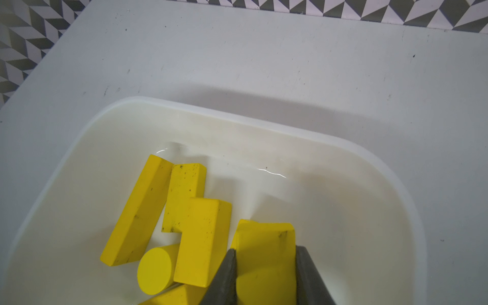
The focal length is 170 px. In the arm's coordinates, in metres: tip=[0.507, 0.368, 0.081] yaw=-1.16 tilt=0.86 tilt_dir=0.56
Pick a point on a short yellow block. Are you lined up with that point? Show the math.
Short yellow block: pixel (267, 234)
Going straight down, the gripper lands at: (262, 256)
Gap right in the image ≈ 0.005 m
Gap up in the image ≈ 0.011 m
Image right, in the arm's axes = (cos(yaw), sin(yaw)) = (cos(-1.16), sin(-1.16)) = (0.399, -0.917)
Image up, in the arm's axes = (-sin(yaw), cos(yaw)) = (0.917, 0.399)
Move = gap right × image right + gap up × image up = 0.005 × (0.399, -0.917) + 0.011 × (0.917, 0.399) = (0.012, 0.000) m
Target = tip + move = (0.507, 0.368) + (0.012, 0.000) = (0.519, 0.368) m
Distance to move = √(0.012² + 0.000²) = 0.012 m
Lined up (within 0.02 m)? 0.012 < 0.02, so yes
